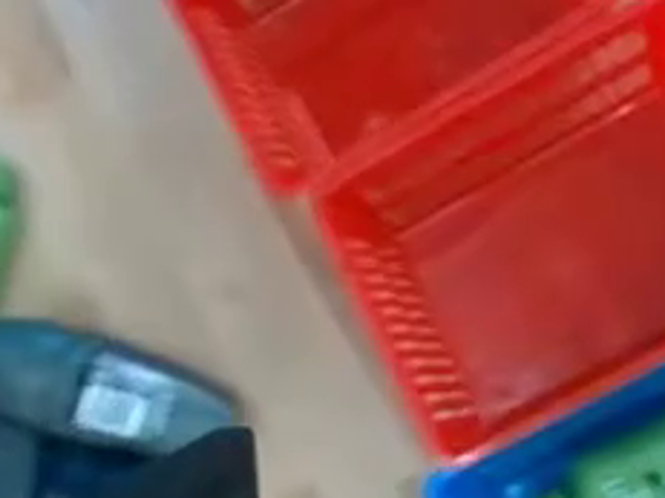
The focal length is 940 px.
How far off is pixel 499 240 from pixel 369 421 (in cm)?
9.0

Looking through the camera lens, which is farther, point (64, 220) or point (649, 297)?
point (64, 220)

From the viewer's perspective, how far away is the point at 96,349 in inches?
15.36

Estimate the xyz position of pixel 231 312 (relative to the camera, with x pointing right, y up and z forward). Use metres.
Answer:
(-0.041, -0.027, 0.407)

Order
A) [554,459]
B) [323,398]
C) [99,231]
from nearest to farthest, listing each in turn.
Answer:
1. [554,459]
2. [323,398]
3. [99,231]

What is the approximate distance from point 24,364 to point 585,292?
224 mm

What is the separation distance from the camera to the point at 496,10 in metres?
0.392

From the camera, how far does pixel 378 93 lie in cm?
40.2

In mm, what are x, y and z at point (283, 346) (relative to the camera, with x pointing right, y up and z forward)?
(-19, -41, 397)

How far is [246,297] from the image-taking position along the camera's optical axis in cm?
40.6

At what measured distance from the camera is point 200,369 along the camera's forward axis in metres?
0.407

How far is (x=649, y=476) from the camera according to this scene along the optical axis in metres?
0.312

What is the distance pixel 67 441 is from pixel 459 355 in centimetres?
16.2

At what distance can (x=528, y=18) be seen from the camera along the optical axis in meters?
0.387

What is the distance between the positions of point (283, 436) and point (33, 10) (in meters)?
0.233

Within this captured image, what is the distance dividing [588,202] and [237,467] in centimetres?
28.7

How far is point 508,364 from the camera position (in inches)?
14.23

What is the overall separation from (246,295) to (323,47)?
111mm

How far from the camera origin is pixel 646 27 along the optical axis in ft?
1.071

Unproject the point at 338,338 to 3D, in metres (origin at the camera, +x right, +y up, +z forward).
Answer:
(0.003, -0.037, 0.390)

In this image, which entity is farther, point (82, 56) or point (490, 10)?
point (82, 56)

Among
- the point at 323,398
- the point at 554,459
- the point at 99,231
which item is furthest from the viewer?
the point at 99,231

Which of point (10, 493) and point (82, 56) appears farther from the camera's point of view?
point (82, 56)
